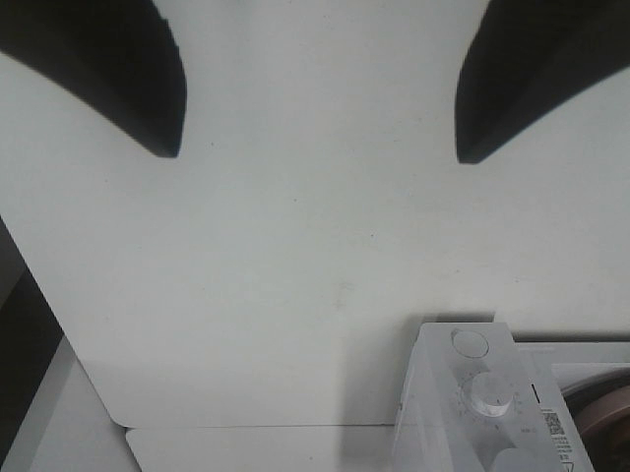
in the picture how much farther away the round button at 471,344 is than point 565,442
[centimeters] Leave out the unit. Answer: 7.6
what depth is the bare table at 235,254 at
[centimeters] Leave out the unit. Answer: 45.9
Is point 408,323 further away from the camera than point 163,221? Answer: yes
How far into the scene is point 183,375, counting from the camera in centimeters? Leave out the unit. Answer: 58.8
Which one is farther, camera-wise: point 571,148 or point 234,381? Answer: point 234,381
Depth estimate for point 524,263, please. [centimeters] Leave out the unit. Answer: 47.4
